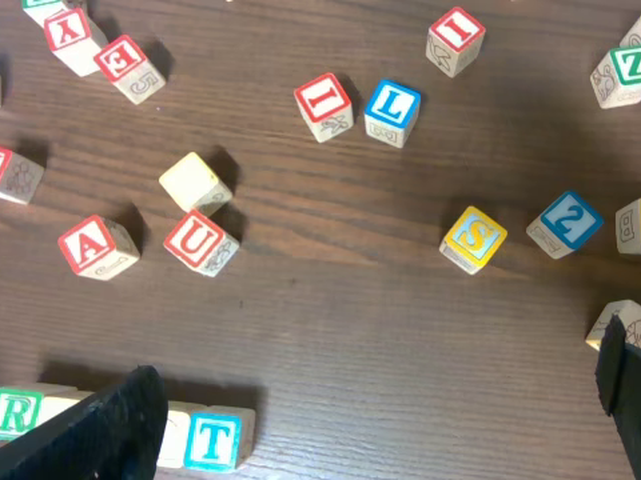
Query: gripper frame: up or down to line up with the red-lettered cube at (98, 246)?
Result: Down
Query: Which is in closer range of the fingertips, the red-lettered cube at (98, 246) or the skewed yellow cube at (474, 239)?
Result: The skewed yellow cube
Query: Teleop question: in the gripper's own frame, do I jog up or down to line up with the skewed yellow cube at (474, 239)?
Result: Down
